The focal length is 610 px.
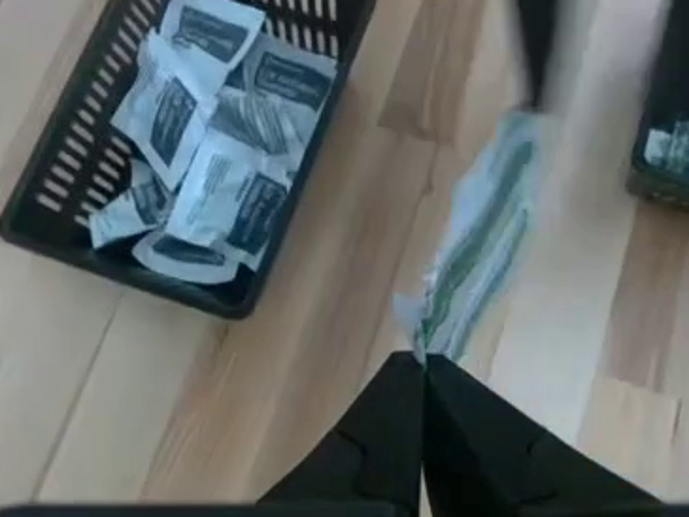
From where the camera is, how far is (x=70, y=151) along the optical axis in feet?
0.889

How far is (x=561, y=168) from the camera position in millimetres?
294

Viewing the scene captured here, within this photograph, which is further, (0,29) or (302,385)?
(0,29)

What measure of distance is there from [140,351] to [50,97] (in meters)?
0.146

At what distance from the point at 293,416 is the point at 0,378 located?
0.469ft

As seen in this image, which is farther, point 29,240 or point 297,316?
point 297,316

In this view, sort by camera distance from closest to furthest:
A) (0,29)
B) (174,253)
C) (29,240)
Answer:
(29,240) → (174,253) → (0,29)

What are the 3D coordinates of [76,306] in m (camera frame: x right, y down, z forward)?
(-0.129, 0.023, 0.297)

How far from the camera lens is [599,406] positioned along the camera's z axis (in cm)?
26.5

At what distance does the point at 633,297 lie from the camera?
0.904 ft

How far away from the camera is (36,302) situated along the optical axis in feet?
0.980

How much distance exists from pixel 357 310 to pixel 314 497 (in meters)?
0.227

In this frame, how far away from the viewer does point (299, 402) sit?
0.909 feet

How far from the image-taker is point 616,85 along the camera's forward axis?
0.303 m

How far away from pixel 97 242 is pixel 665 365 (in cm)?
26.5

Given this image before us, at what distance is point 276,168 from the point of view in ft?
0.928

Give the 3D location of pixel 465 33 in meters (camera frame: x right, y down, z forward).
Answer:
(0.063, -0.118, 0.318)

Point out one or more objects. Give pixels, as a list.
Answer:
- slim pale green-white strip (484, 242)
- black mesh tray (195, 119)
